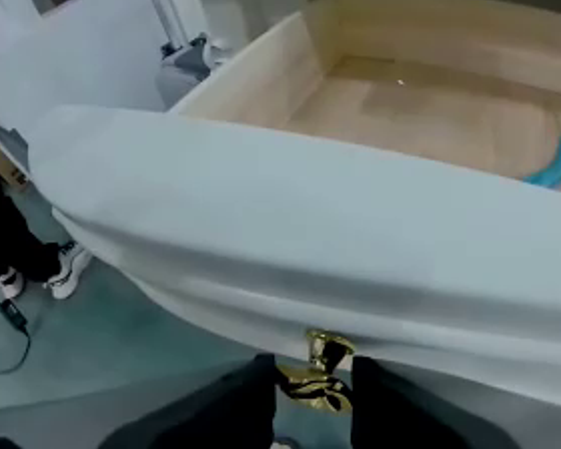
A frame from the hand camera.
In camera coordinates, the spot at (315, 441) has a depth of 60 centimetres.
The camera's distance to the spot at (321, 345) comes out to 10 centimetres.
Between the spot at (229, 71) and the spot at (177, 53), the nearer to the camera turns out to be the spot at (229, 71).
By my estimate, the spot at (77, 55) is 62 centimetres from the camera.
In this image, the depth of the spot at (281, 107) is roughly 24 centimetres.
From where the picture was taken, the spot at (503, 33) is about 20 centimetres away.
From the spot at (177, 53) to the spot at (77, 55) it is 26 centimetres.
